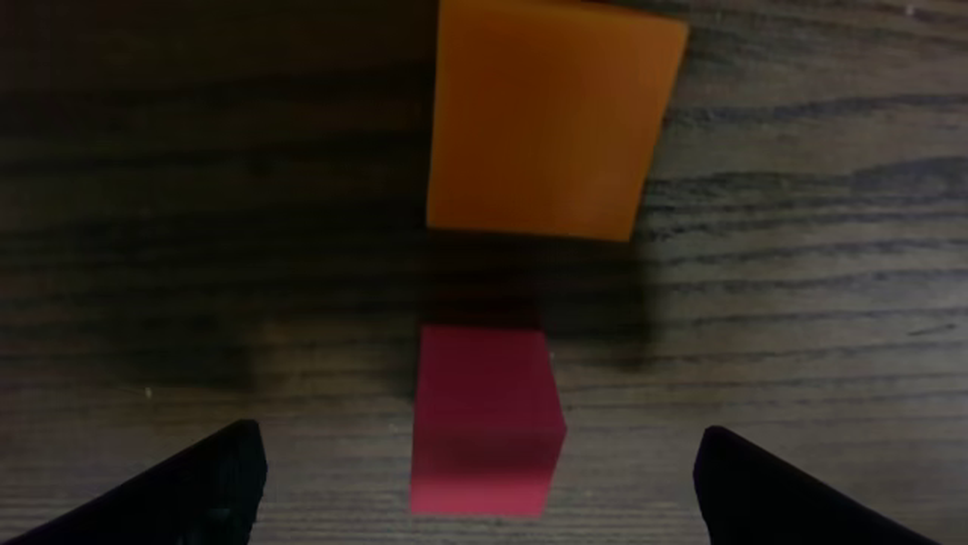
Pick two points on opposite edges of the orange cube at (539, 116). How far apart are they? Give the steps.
Physical size ≈ 2.5 cm
Endpoints: (436, 110), (659, 125)
Apparent size = √((659 - 436)² + (125 - 110)²) = 224 px
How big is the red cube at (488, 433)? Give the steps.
Physical size ≈ 3.6 cm
Endpoints: (485, 513), (494, 329)
Apparent size = √((494 - 485)² + (513 - 329)²) = 184 px
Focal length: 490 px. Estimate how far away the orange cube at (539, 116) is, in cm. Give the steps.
Depth = focal length · physical size / apparent size = 490 · 2.5 / 224 = 5.5 cm
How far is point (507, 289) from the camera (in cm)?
9.8
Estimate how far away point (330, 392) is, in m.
0.111
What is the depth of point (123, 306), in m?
0.095
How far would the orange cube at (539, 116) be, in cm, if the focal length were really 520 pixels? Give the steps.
Depth = focal length · physical size / apparent size = 520 · 2.5 / 224 = 5.8 cm
